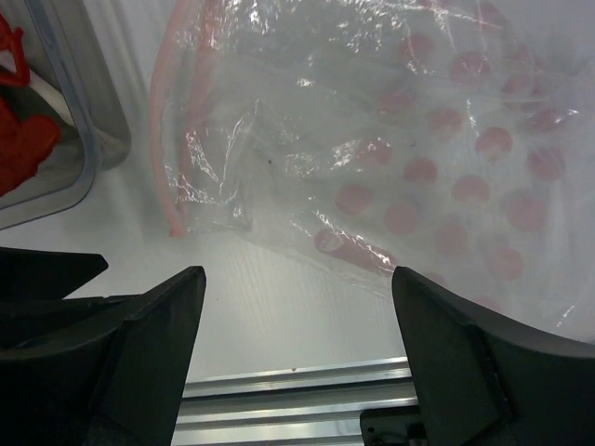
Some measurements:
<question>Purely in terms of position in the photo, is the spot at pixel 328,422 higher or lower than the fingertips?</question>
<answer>In the photo, the spot at pixel 328,422 appears lower than the fingertips.</answer>
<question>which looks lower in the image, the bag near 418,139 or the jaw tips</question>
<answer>The jaw tips are lower in the image.</answer>
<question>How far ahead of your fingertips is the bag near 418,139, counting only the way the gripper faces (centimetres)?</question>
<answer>14.9 centimetres more.</answer>
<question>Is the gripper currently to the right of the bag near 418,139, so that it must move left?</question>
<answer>no</answer>
